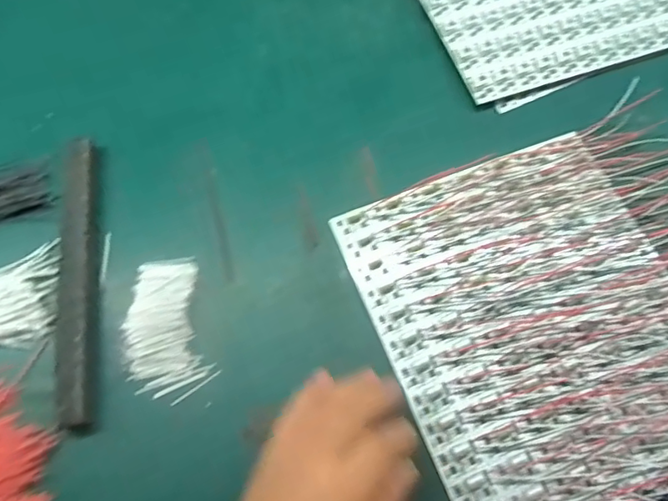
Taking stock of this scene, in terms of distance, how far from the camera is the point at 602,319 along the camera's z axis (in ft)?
1.400

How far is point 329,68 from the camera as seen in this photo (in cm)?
54.7

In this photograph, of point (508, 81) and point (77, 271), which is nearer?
point (77, 271)

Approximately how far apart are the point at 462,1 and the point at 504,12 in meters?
0.043

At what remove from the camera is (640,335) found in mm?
424

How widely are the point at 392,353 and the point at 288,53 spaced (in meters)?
0.316

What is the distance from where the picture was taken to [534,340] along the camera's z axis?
42.5cm

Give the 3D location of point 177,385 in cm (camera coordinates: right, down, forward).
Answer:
(-11.5, 10.0, 41.9)

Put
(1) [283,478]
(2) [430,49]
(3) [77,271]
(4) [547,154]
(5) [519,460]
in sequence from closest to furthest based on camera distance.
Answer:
(1) [283,478], (5) [519,460], (3) [77,271], (4) [547,154], (2) [430,49]

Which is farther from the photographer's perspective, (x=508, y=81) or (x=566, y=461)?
(x=508, y=81)

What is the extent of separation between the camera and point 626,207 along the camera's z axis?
1.538 ft

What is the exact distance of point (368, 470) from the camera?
0.320 metres

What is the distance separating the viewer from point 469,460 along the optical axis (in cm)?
39.6

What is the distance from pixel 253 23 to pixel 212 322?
1.034 feet

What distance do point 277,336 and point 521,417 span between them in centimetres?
19.5

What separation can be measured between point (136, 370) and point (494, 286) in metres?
0.284

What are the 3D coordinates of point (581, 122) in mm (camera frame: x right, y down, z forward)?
(241, -124, 525)

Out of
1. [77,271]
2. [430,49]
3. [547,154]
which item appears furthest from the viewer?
[430,49]

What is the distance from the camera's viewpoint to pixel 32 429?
40.4 cm

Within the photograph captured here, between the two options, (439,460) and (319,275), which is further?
(319,275)

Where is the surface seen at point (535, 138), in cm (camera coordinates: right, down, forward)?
(19.8, -10.9, 52.9)

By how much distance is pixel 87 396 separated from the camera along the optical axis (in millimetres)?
410

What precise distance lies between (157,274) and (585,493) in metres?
0.358
